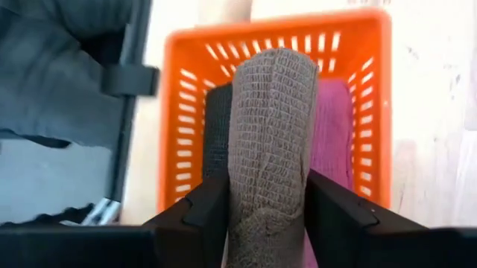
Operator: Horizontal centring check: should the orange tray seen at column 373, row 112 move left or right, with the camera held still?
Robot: left
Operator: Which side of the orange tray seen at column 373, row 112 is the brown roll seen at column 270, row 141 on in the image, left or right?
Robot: left
